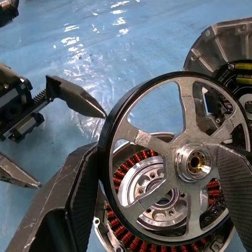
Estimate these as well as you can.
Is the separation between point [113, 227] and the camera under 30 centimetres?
Yes
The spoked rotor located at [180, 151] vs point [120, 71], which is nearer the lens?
The closer one is the spoked rotor located at [180, 151].
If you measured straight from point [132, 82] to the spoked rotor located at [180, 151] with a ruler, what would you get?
Somewhere around 20.5 centimetres.
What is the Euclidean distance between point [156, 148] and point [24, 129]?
Roughly 16.3 centimetres in a straight line.
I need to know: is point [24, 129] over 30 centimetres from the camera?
No
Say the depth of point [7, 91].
18.0 centimetres.
